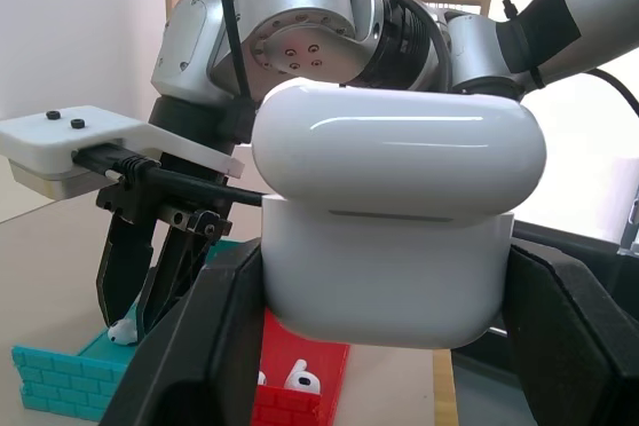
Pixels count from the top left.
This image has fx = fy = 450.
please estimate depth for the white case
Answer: 8.4cm
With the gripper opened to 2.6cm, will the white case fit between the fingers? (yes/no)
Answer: No
